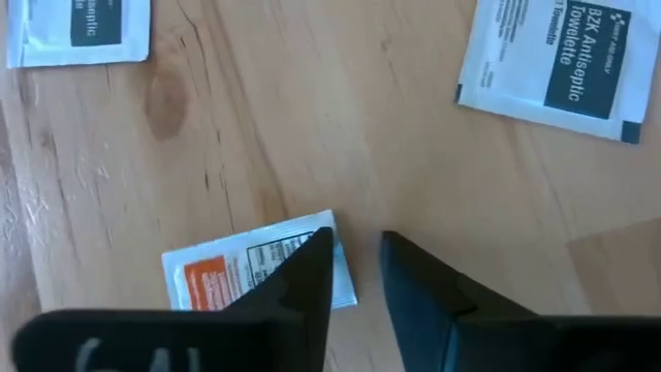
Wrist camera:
Q: which way would the white packet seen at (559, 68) have to go, left or right, to be in the middle of the frame horizontally?
A: left
Q: With respect to the white packet, does the orange label appear down or up in the frame?
A: down
Q: in this photo, which way does the orange label have to slide to end up at the white packet: right or left?
A: right
